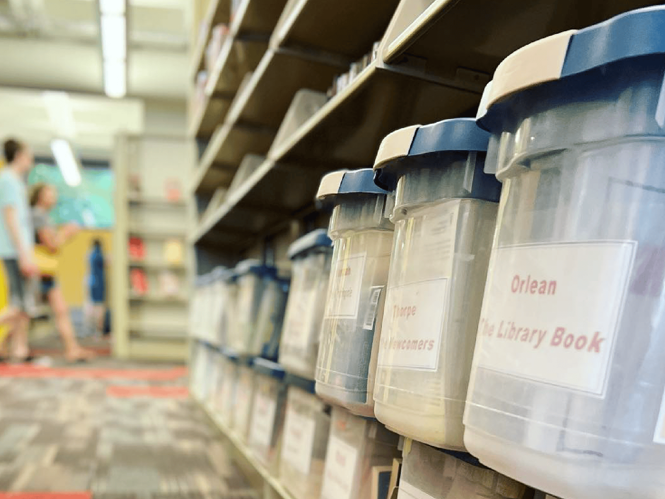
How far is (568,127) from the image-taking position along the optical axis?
570 mm

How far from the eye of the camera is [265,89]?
2256 mm

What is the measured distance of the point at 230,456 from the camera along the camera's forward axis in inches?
95.6

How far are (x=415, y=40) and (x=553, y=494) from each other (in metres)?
0.78

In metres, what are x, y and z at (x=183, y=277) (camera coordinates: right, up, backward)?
(-1.55, -0.29, -6.24)

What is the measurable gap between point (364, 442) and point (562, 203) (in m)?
0.69

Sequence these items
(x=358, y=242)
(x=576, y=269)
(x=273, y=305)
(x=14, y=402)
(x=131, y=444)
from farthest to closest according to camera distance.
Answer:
(x=14, y=402)
(x=131, y=444)
(x=273, y=305)
(x=358, y=242)
(x=576, y=269)

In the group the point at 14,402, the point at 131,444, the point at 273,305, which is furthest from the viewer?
the point at 14,402

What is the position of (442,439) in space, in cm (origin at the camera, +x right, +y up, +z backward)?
(13, -23, -71)

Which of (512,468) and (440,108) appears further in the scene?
(440,108)

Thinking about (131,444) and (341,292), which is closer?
(341,292)

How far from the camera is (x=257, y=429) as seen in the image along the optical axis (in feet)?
6.52

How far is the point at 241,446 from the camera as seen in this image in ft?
6.99

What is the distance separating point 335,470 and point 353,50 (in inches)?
50.5

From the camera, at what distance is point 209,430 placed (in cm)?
295

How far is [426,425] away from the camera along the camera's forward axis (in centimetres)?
73

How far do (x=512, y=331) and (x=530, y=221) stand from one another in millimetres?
111

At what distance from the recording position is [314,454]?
1.42 meters

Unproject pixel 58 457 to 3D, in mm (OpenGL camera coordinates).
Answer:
(-1051, -798, -2313)

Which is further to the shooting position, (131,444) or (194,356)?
(194,356)

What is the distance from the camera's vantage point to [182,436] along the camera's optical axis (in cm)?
277

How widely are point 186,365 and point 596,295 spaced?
18.5 ft

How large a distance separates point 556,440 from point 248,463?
1703 millimetres
